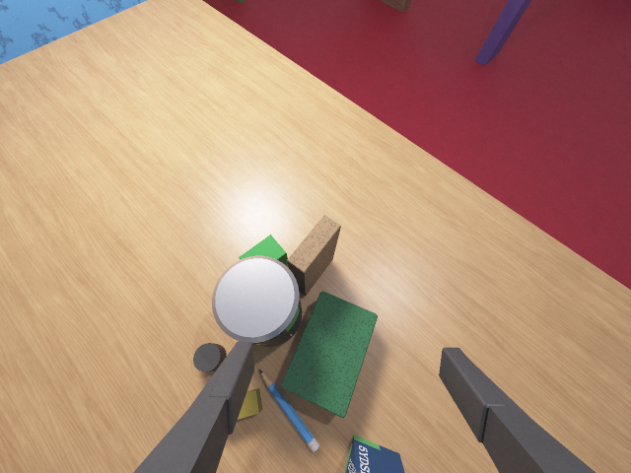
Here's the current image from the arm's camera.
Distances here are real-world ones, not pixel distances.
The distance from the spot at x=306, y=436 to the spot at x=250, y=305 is 6.2 inches.
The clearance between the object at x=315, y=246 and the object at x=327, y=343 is 0.6 inches.
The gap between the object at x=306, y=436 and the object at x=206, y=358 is 1.6 inches.
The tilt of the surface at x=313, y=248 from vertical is 89°.
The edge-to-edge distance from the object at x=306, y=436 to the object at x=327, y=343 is 0.3 inches.
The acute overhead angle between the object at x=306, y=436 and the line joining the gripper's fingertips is 47°.
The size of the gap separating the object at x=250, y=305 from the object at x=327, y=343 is 0.3 inches.
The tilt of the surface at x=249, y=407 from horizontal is 0°.
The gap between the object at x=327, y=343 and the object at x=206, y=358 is 2.8 inches.
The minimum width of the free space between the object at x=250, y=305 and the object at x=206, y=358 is 1.1 inches.
